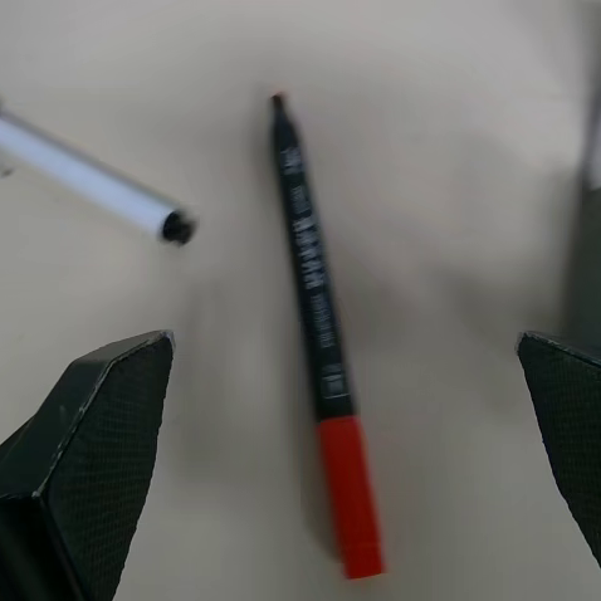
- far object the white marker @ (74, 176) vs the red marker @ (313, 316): white marker
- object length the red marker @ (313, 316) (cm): 13.2
